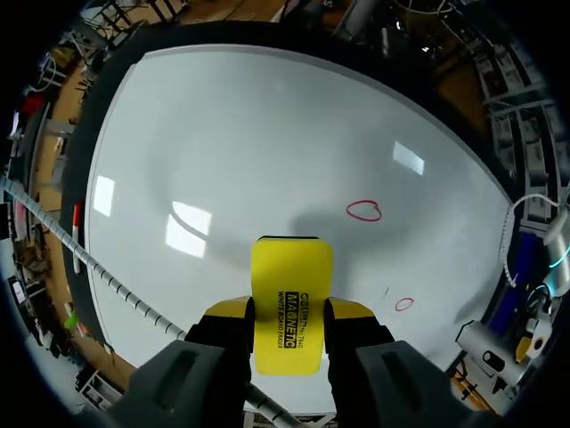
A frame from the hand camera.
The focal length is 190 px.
From where this photo was taken, how far away is point column 360, row 283? No need to be exact. 8 inches
Tell me how far into the scene point column 340, row 156 sits, measured from the camera. No need to be exact. 7 inches
Tell me the distance from the viewpoint to point column 177, row 207. No need to be exact. 7 inches
Distance of point column 321, row 213 from the lens? No need to be exact. 7 inches
What's the z-distance of point column 189, row 243 from the camera? No need to be exact. 7 inches
the depth at point column 293, row 84? No need to be exact. 6 inches
Please tell me the depth of point column 156, row 134 as seen from the camera. No need to be exact. 6 inches
